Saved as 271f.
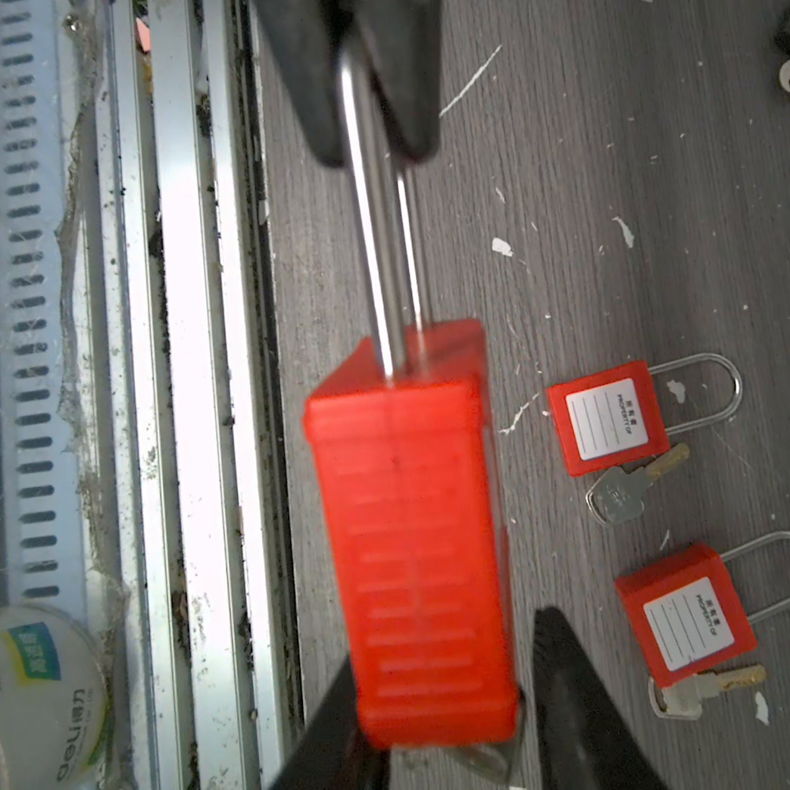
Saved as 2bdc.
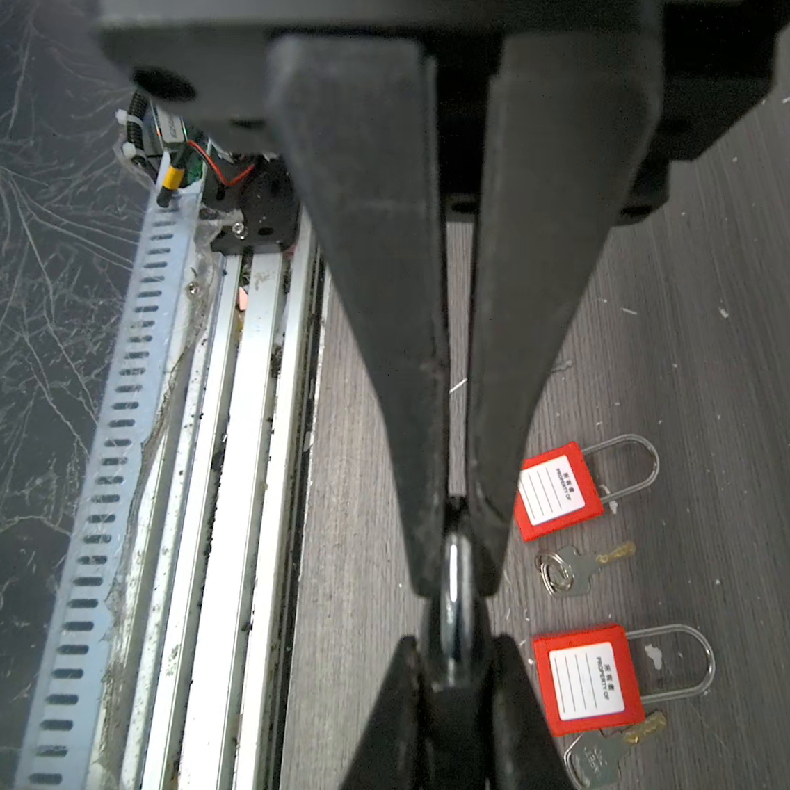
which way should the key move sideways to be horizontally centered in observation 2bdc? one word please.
left
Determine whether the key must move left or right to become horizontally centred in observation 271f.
left
